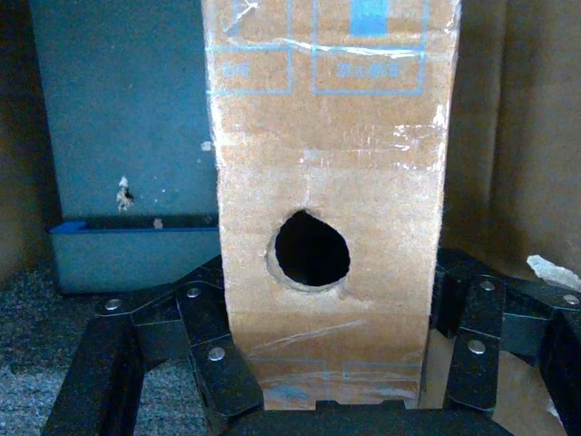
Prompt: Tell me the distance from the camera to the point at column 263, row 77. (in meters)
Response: roughly 0.085 meters

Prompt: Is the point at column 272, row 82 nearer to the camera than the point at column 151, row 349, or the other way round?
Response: the point at column 272, row 82

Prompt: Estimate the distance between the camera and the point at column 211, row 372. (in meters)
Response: roughly 0.084 meters

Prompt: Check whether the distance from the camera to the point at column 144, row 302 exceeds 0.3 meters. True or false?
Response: false

